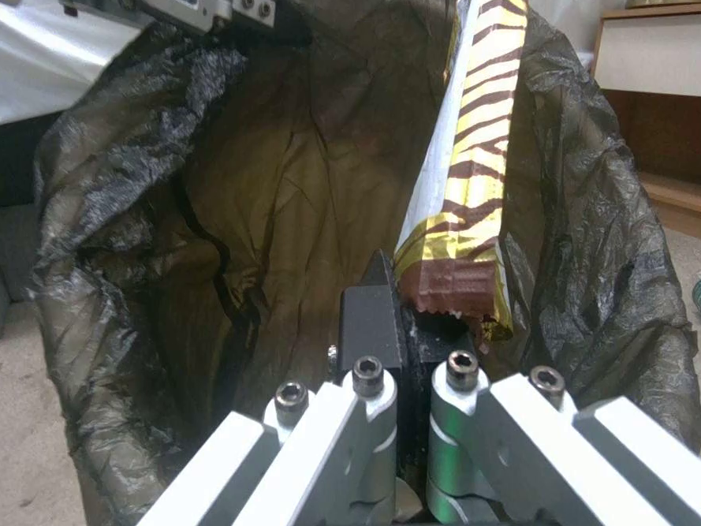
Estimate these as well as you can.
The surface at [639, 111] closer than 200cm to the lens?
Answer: yes
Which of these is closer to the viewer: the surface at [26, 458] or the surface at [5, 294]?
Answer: It's the surface at [26, 458].
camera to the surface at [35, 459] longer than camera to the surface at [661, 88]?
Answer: no
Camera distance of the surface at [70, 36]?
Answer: The camera is 58.4cm from the surface at [70, 36].
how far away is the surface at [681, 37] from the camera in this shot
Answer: The camera is 93.3cm from the surface at [681, 37].
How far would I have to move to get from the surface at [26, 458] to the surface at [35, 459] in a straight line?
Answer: Around 1.5cm.
